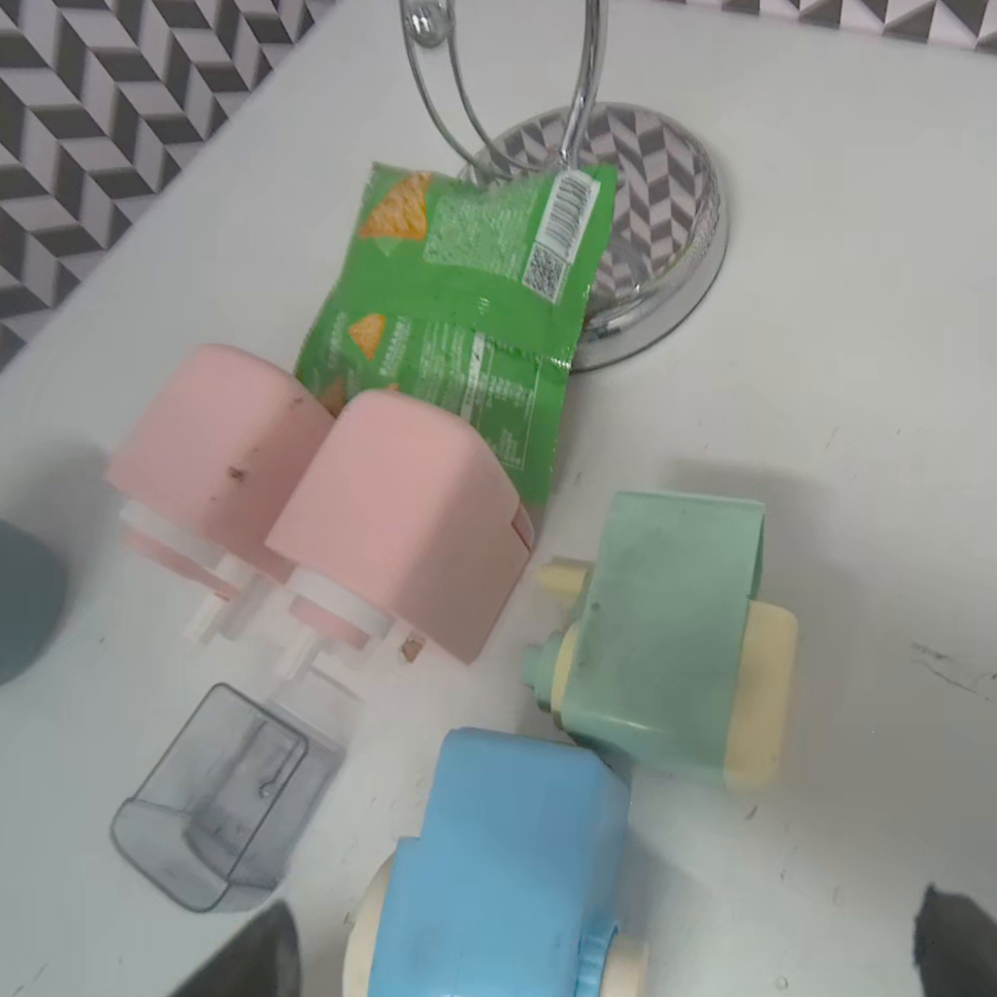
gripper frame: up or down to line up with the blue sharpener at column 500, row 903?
Down.
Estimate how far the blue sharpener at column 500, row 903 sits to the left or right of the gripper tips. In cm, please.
1.9 centimeters left.
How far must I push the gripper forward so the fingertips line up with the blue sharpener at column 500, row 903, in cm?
6.4 centimeters.
